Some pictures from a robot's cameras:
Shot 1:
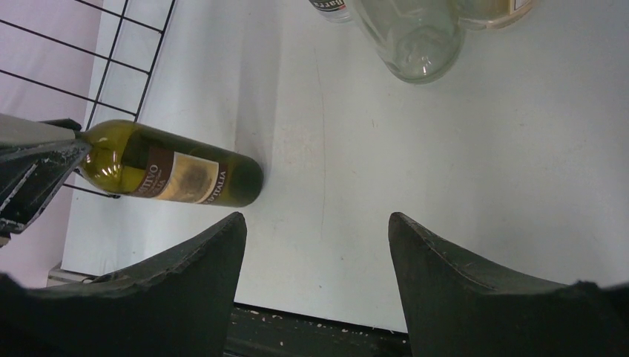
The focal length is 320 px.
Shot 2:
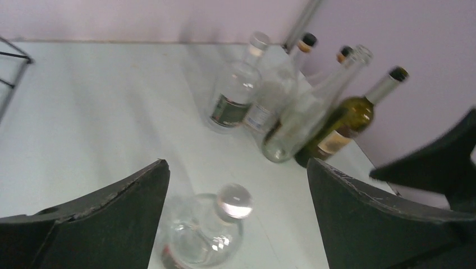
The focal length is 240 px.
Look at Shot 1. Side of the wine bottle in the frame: left.
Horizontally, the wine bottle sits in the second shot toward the right.
